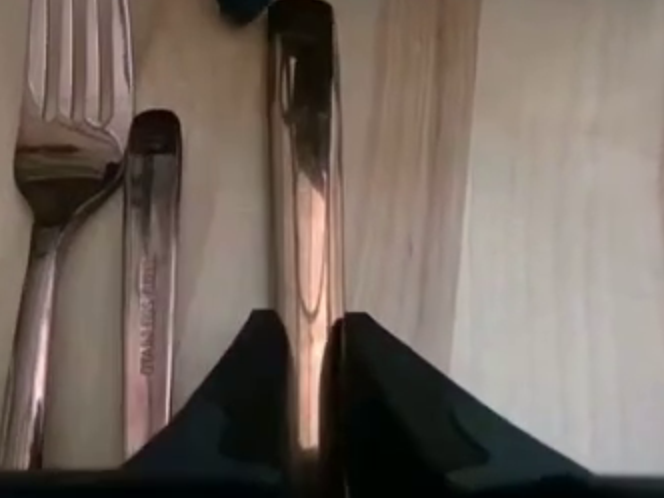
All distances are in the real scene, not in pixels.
The straight-line distance between the spot at 25,433 and the spot at 471,427 is 56 mm.
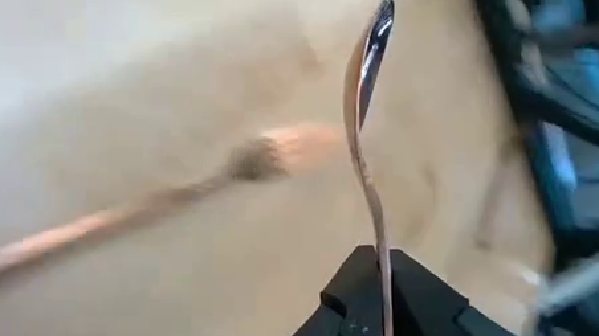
The straight-line distance between the spot at 377,312 and the spot at 130,4 is 181 mm.
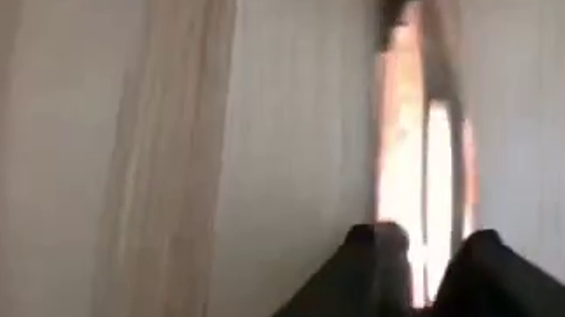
The straight-line distance between the spot at 196,112 and the spot at 79,119 is 23 mm.
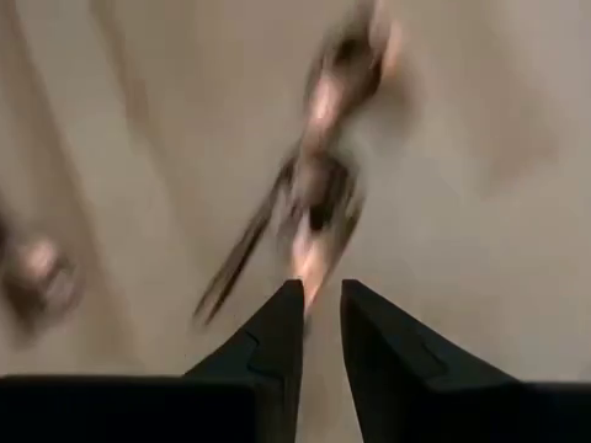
The straight-line distance between the spot at 442,281 and the spot at 469,332 is 27 mm.
